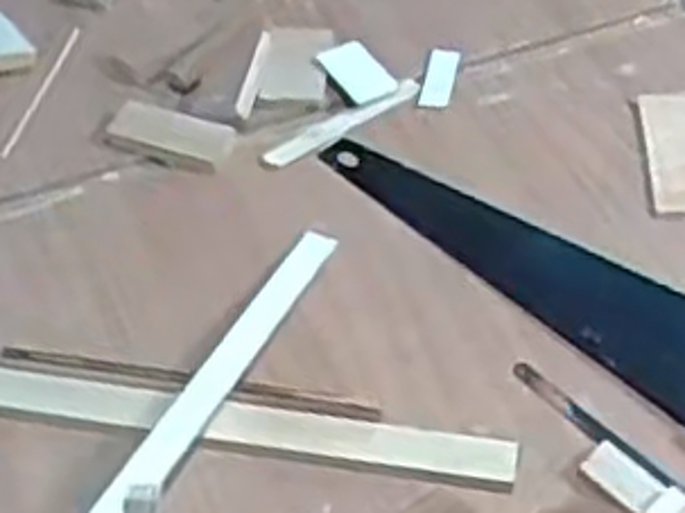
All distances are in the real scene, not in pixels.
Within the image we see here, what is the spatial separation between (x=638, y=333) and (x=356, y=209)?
0.776 feet

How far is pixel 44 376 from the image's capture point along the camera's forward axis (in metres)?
0.928

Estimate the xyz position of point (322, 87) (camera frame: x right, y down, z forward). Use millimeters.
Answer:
(-16, -141, 1117)

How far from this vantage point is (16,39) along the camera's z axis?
1.179 metres

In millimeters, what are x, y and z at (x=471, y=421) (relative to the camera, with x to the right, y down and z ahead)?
(85, 109, 877)

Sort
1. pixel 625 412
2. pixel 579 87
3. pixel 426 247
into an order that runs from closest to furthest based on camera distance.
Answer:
1. pixel 625 412
2. pixel 426 247
3. pixel 579 87

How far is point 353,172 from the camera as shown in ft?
3.474

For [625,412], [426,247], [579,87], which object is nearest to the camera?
[625,412]

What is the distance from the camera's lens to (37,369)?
93.2 cm

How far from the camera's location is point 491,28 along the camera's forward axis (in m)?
1.160

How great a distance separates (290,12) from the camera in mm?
1202

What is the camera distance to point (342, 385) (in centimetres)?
89.7

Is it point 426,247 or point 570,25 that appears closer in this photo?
point 426,247

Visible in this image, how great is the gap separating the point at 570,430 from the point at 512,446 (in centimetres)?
4.3

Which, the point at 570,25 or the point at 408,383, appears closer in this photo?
the point at 408,383

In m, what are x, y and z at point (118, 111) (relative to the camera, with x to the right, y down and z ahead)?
(-0.178, -0.117, 1.103)

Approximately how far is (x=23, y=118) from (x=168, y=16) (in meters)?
0.161

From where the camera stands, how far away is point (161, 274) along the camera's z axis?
1.019 m

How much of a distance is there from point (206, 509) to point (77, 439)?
0.354ft

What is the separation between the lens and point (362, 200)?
102.2 cm

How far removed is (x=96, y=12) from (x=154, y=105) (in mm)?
145

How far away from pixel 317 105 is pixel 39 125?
8.73 inches
